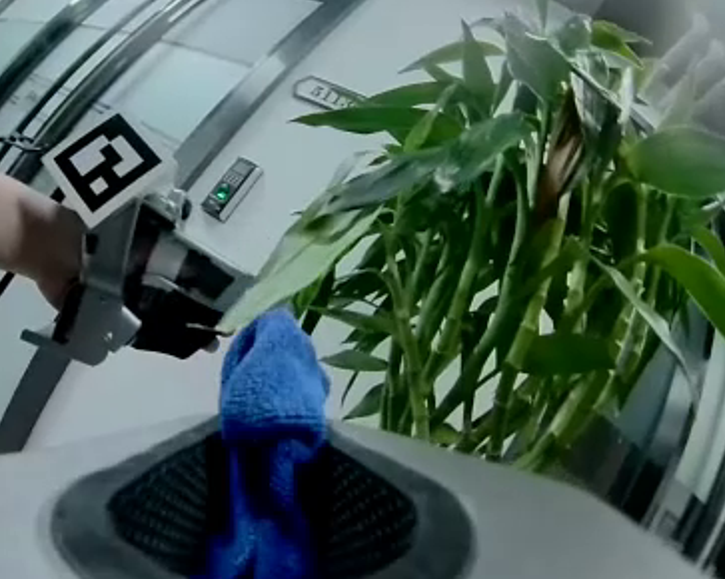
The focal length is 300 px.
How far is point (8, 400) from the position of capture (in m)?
0.557

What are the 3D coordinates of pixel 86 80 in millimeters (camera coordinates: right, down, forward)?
(-1109, -913, 750)

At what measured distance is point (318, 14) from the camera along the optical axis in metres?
0.928

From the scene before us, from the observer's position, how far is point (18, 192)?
0.101 meters

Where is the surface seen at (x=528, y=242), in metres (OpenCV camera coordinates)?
(0.150, -0.040, 0.269)

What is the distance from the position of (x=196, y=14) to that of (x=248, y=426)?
5.742 feet

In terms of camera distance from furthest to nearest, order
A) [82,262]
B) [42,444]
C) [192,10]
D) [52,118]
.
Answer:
[192,10], [52,118], [42,444], [82,262]

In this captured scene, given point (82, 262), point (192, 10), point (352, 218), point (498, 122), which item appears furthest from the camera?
point (192, 10)

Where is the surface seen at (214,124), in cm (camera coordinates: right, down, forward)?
(-43.4, -51.9, 77.4)

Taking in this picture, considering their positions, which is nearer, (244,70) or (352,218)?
(352,218)

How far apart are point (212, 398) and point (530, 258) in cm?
68.8

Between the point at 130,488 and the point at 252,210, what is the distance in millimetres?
780

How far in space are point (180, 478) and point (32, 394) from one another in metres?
1.112

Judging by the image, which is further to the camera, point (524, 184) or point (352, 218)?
point (524, 184)

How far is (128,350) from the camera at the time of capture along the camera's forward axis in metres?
0.624

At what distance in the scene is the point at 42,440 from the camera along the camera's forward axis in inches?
20.51

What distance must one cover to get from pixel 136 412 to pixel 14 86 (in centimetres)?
201.4

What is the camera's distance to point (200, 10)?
96.0 cm

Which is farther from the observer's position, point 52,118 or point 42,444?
point 52,118

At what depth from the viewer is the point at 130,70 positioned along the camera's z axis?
85.2 centimetres

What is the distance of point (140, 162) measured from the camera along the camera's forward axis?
0.129 m

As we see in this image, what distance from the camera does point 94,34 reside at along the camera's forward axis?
2.826 ft

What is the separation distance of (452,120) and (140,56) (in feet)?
4.772
